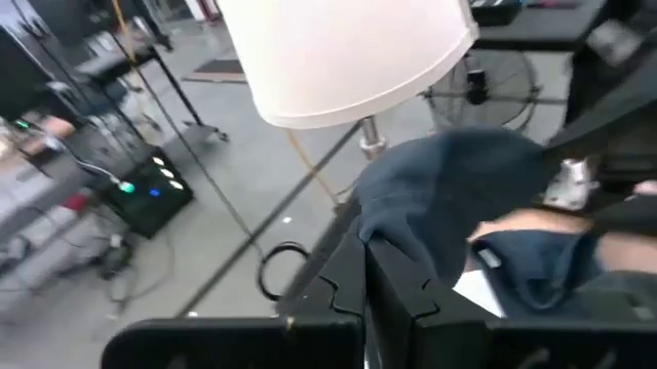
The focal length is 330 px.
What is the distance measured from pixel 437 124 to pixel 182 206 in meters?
1.88

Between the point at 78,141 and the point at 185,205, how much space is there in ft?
2.52

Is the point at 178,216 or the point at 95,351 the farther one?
the point at 178,216

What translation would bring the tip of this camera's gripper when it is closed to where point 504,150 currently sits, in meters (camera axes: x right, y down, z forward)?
(0.065, -0.036, 0.034)

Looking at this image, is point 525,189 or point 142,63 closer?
point 525,189

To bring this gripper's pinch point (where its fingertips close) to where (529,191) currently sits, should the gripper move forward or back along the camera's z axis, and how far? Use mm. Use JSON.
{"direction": "forward", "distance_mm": 40}

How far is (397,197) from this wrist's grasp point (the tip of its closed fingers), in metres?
0.02

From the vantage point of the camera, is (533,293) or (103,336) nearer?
(533,293)

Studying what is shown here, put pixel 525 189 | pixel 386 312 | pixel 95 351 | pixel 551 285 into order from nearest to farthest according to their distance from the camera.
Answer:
pixel 386 312, pixel 525 189, pixel 551 285, pixel 95 351

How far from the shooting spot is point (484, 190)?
14.1 cm

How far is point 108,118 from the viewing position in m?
2.63

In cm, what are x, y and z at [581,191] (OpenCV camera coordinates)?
(44.1, 0.5, 57.9)

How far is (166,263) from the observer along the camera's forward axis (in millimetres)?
2054

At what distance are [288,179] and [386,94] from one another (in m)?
2.04

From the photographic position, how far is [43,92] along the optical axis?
7.186ft

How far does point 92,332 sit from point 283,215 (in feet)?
4.04

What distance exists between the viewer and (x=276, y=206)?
2158 millimetres

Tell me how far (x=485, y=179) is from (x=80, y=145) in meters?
2.61

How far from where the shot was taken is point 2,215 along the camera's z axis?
6.428ft

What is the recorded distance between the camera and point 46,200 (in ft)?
6.65

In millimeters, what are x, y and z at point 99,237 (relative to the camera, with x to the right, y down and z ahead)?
(-1684, 357, 2389)

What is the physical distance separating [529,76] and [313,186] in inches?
54.50

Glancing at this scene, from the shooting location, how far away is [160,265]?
6.762 ft

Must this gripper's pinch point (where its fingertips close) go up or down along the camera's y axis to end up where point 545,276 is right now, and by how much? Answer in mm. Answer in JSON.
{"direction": "down", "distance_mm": 112}

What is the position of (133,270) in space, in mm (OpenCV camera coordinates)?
(-1257, 523, 2101)

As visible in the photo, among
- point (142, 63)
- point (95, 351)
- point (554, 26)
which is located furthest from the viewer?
point (142, 63)

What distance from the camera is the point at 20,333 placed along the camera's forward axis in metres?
1.97
